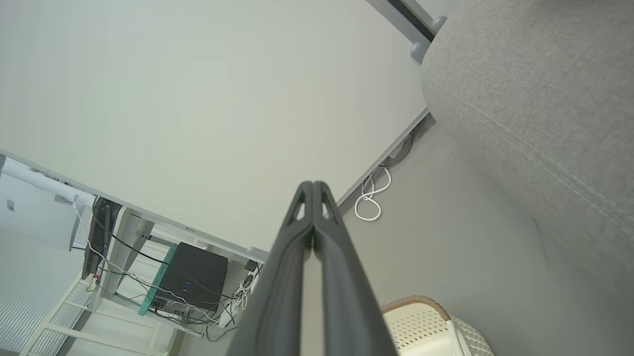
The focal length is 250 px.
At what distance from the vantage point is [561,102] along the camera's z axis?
16.2 cm

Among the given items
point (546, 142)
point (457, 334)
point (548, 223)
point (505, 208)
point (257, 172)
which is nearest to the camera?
point (546, 142)

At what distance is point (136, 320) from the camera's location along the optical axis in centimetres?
219.7

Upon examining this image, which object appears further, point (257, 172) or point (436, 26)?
point (257, 172)

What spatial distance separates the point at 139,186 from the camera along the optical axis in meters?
0.825

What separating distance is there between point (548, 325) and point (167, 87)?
948mm

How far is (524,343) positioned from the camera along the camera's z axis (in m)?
0.374

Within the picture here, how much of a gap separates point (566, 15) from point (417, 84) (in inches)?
21.36

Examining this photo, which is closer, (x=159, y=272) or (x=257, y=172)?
(x=257, y=172)

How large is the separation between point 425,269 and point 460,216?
152mm

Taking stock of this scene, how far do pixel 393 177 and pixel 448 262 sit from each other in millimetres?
352

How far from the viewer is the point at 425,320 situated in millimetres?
450

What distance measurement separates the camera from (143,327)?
2241 mm

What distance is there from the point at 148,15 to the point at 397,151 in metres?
0.804

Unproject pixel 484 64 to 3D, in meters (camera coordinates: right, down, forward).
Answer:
(0.169, -0.114, 0.240)

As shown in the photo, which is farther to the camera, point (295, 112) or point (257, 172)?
point (257, 172)

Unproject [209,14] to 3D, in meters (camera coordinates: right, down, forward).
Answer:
(-0.253, -0.388, 0.557)

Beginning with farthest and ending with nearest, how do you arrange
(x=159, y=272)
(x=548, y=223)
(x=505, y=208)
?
(x=159, y=272)
(x=505, y=208)
(x=548, y=223)

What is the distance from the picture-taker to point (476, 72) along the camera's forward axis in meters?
0.249

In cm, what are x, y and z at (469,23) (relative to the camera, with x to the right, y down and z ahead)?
(18.2, -18.5, 28.3)

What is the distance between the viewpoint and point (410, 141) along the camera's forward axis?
0.835 meters

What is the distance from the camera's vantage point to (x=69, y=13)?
52.3 cm

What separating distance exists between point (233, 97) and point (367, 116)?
0.393 m
